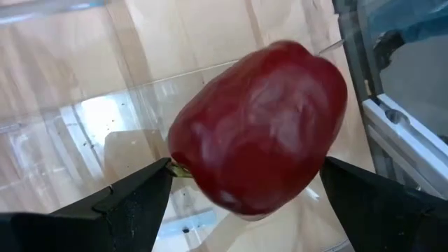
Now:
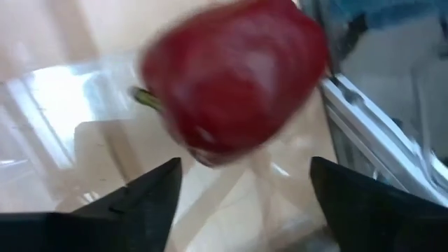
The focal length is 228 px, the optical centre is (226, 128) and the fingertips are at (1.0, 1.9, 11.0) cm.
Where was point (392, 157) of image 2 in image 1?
[436, 174]
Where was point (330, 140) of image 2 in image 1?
[370, 158]
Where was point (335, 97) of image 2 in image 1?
[376, 116]
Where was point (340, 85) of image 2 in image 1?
[382, 104]
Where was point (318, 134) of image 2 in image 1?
[358, 152]
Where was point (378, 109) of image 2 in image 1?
[425, 129]
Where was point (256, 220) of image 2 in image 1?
[289, 239]
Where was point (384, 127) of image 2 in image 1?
[431, 146]
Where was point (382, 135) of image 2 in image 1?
[427, 153]
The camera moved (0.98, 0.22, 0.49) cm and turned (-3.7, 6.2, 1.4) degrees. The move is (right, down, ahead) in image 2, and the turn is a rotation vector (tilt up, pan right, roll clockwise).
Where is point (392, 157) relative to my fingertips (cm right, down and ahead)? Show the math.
In image 1: (436, 174)
Lens distortion: small
Corrected for the turn = (436, 174) rotated by (3.7, -6.2, -1.4) degrees = (393, 151)
Shift in y = 151 − 157 = -6 px, too small to triangulate
Estimated depth ≈ 13.1 cm
Right of the camera ≈ 9.7 cm
Down from the camera ≈ 1.7 cm
From the fingertips = (right, down, depth) − fingertips = (9.7, 1.7, 13.1) − (1.0, 1.9, 11.0) = (8.7, -0.2, 2.1) cm
Between the fingers? no
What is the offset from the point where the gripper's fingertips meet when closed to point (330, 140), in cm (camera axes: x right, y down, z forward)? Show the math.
In image 1: (370, 158)
Lens distortion: small
Corrected for the turn = (370, 158) rotated by (3.7, -6.2, -1.4) degrees = (337, 139)
Shift in x = 337 − 330 = 7 px, too small to triangulate
Estimated depth ≈ 17.2 cm
Right of the camera ≈ 8.0 cm
Down from the camera ≈ 0.9 cm
From the fingertips = (right, down, depth) − fingertips = (8.0, 0.9, 17.2) − (1.0, 1.9, 11.0) = (7.0, -1.0, 6.2) cm
Between the fingers? no
